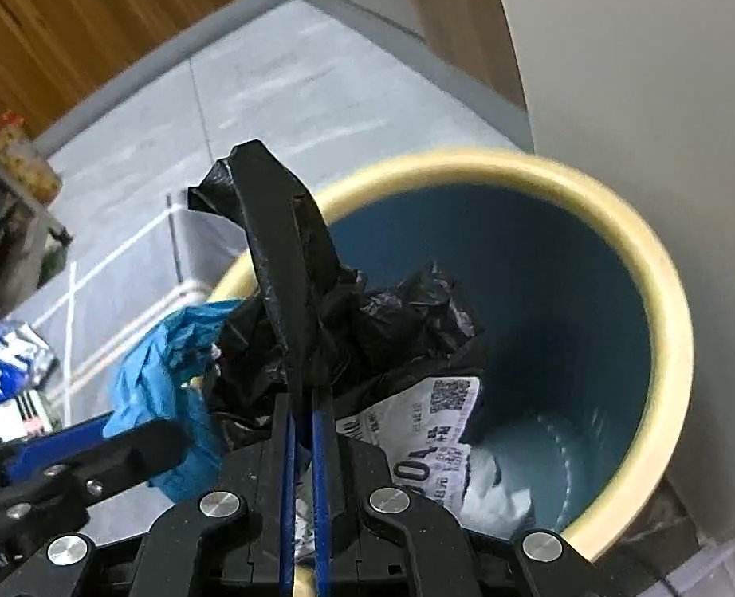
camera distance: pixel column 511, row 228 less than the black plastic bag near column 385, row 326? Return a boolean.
False
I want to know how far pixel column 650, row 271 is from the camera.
Approximately 20 centimetres
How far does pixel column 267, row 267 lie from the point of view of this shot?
Approximately 12 centimetres
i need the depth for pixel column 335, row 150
Approximately 82 centimetres
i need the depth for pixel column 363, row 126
Approximately 83 centimetres
